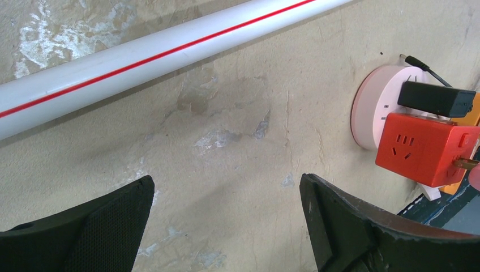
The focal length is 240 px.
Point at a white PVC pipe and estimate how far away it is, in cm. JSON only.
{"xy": [54, 92], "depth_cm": 12.6}
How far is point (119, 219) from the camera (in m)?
0.10
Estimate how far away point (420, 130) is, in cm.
22.7
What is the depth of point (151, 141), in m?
0.18
